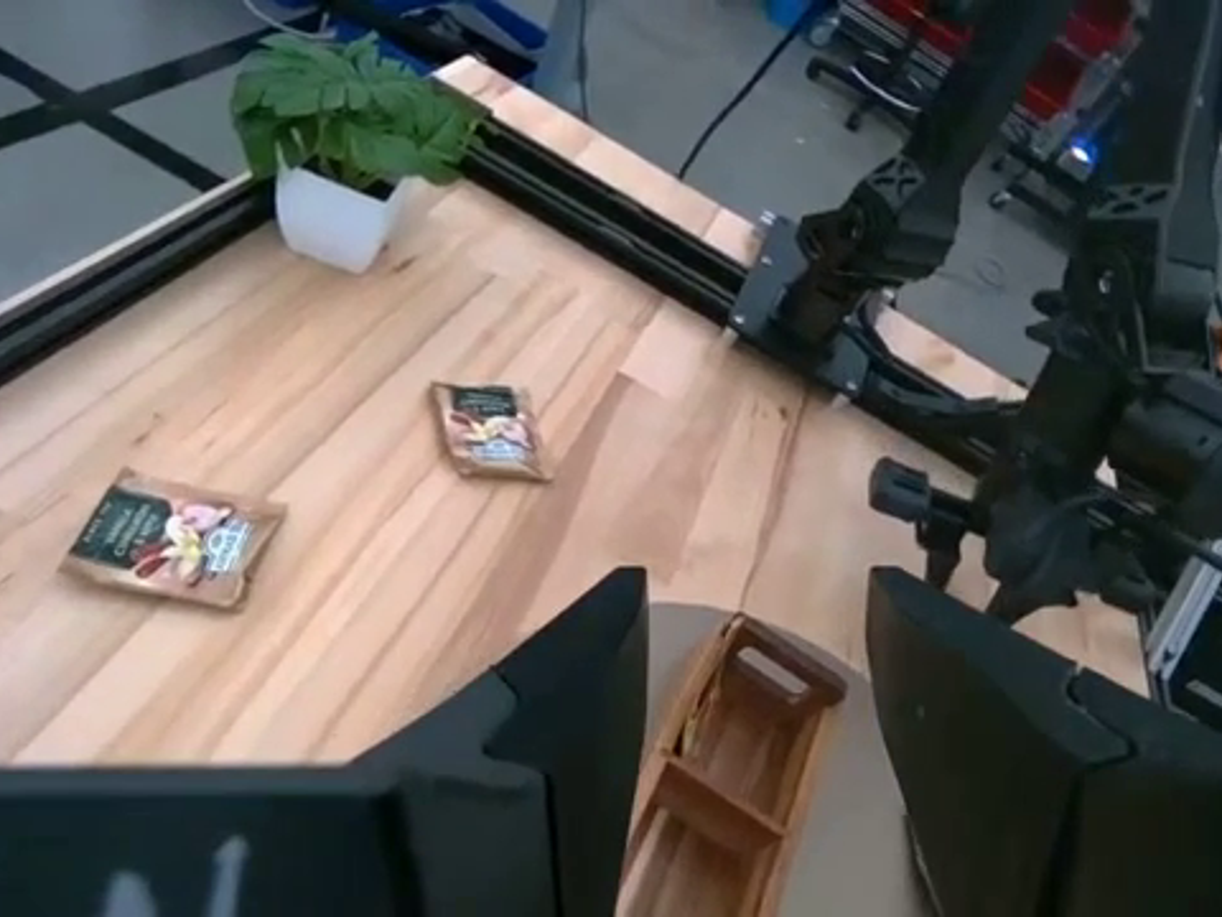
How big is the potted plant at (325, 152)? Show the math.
Real size ≈ 12.3 cm
Endpoints: (277, 223), (390, 60)
Size in the image = √((390 − 277)² + (223 − 60)²) = 198 px
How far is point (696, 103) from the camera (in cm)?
299.0
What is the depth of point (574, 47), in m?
2.107
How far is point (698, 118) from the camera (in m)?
2.922
